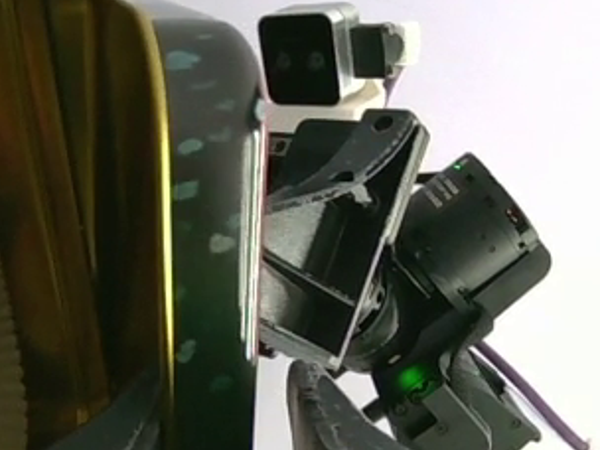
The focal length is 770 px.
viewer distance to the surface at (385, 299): 36.7 cm
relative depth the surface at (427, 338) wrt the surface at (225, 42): 25.4 cm
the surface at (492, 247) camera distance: 36.9 cm
